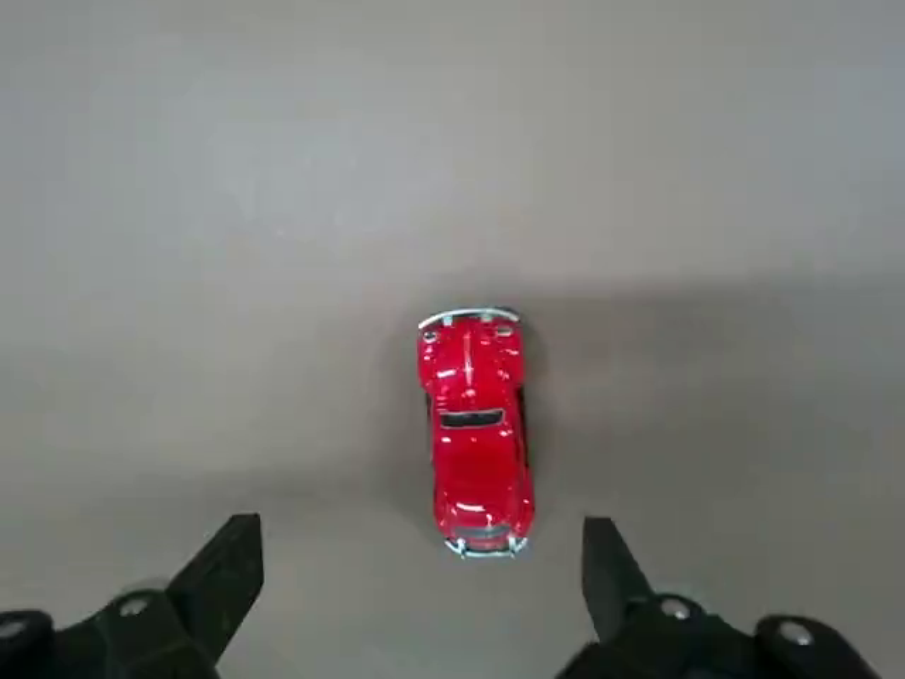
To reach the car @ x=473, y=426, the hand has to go right.
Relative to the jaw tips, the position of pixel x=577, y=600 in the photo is lower.
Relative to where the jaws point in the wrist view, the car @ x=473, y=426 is 8 mm up.
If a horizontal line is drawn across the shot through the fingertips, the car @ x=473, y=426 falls above it.
